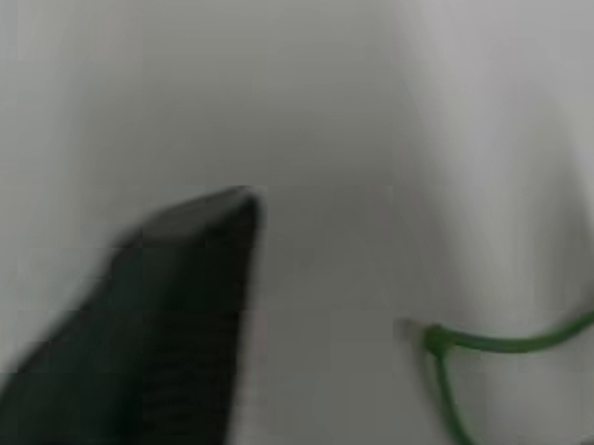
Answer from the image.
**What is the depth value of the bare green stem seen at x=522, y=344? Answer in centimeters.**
Depth: 12.5 centimeters.

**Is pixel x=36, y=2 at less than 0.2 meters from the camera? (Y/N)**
Y

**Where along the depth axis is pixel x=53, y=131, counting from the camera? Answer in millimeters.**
Maybe 106 millimeters.

